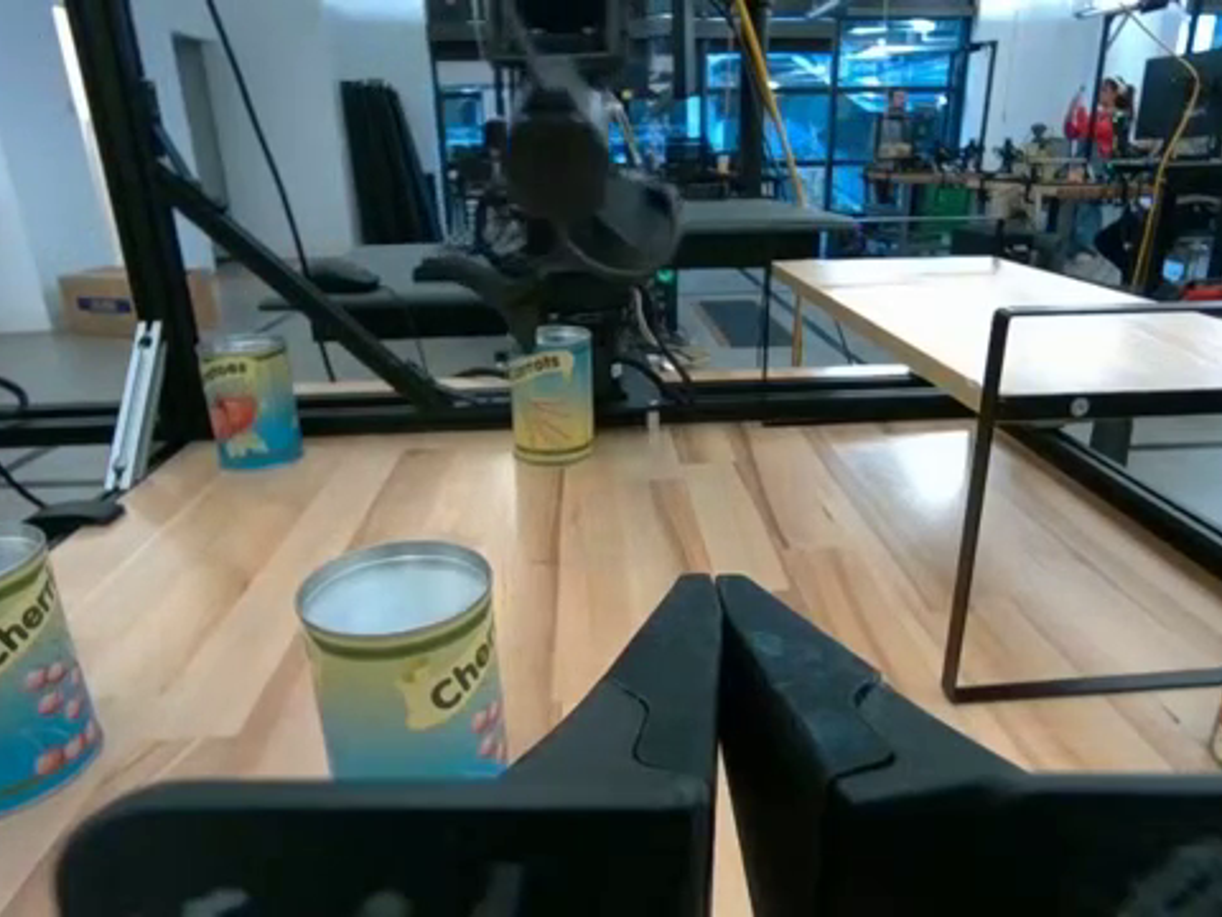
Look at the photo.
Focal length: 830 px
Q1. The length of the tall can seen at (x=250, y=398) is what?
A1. 10.6 centimeters

